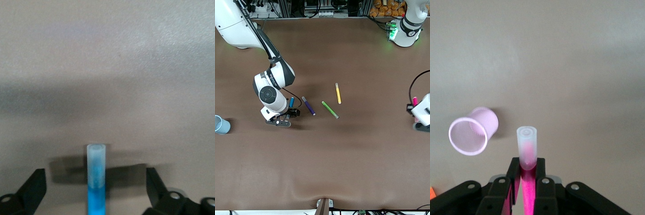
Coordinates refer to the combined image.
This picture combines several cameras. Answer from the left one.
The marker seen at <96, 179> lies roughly 0.019 m from the fingertips.
